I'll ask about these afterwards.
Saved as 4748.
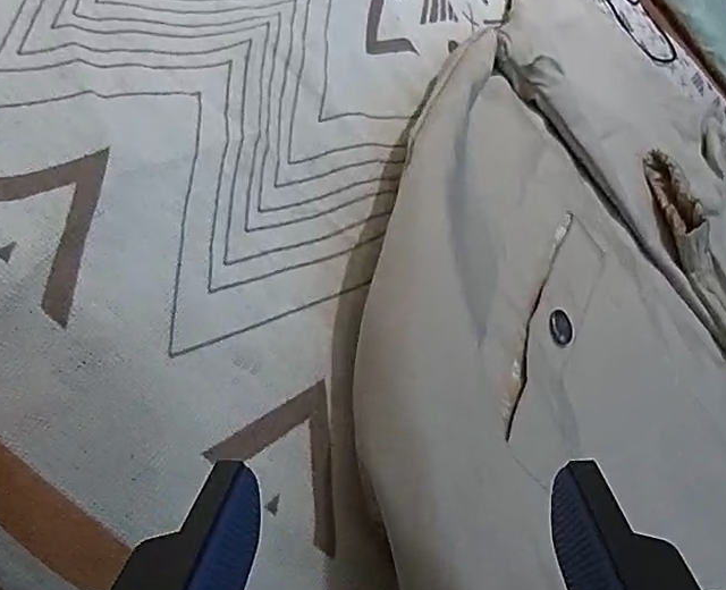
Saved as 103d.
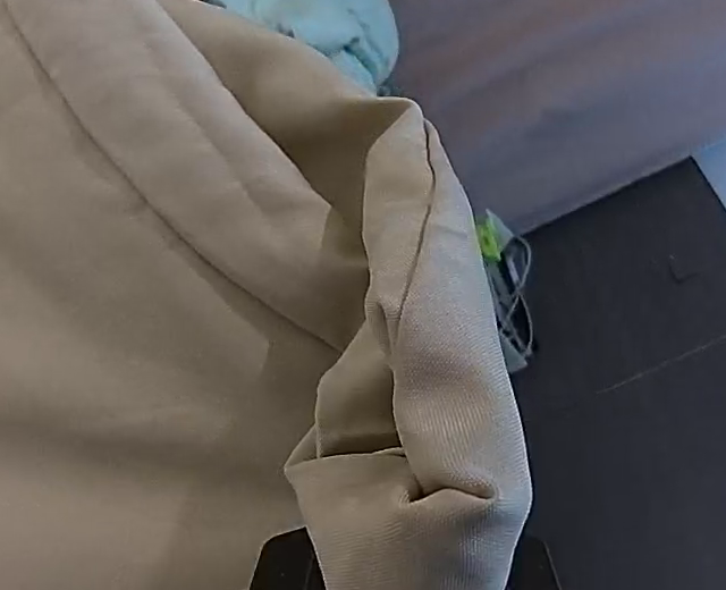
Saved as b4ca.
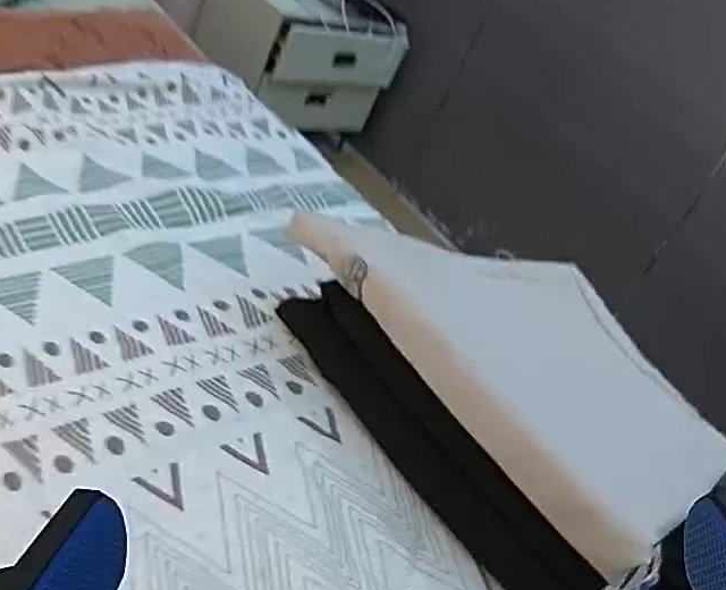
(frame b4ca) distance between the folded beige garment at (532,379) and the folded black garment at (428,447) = 11.3 cm
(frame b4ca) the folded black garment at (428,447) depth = 59.4 cm
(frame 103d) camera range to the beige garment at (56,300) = 14.6 cm
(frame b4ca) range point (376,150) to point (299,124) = 33.7 cm
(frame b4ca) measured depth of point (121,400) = 57.5 cm
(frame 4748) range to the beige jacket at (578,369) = 26.4 cm
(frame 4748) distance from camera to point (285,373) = 17.2 cm
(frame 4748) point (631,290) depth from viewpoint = 33.5 cm
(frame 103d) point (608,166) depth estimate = 191.0 cm
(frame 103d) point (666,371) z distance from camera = 179.6 cm
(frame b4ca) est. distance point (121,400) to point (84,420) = 4.1 cm
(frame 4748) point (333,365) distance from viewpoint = 18.5 cm
